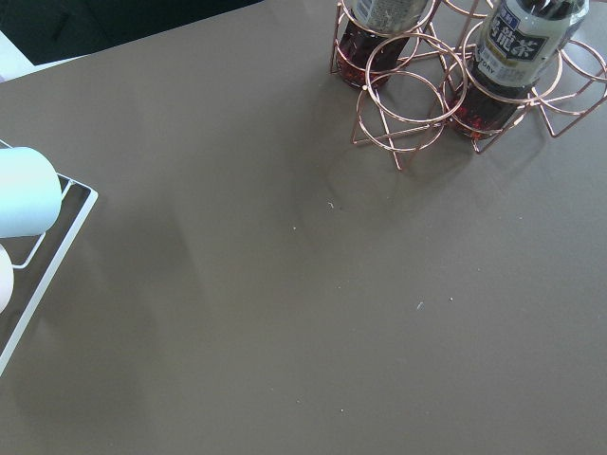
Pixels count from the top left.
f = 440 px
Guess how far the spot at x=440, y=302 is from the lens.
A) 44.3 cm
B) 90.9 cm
A

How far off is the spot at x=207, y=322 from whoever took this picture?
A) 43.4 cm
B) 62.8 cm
A

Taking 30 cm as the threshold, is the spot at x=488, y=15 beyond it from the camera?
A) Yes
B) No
A

